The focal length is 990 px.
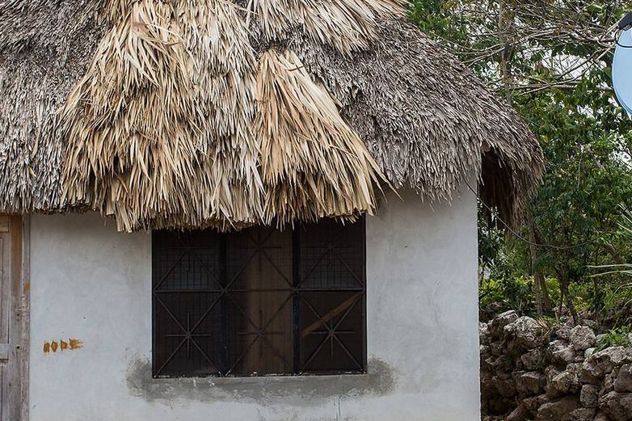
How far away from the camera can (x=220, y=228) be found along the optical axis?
684cm

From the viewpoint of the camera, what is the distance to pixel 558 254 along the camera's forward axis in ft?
35.6

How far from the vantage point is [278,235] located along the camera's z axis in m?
7.10

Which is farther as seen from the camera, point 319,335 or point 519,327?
point 519,327

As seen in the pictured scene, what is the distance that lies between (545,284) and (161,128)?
673 cm

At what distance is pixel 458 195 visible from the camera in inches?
277

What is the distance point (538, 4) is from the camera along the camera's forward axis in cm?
993

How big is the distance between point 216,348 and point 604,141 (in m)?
5.41

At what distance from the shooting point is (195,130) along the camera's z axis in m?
6.75

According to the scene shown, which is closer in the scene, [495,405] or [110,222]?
[110,222]

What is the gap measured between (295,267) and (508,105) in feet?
6.78

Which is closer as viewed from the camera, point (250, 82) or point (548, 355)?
point (250, 82)

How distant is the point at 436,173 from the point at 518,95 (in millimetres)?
4438

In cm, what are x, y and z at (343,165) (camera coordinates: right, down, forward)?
(19, -30, 655)

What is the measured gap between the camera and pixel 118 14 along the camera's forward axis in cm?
743

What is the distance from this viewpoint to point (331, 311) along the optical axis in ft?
23.2

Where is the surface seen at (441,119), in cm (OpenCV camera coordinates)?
(88, -64, 690)

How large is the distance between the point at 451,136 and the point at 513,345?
3.78m

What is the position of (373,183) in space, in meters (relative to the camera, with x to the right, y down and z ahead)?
(0.40, -0.19, 6.87)

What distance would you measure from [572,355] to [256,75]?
14.1ft

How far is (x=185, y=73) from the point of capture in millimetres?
6923
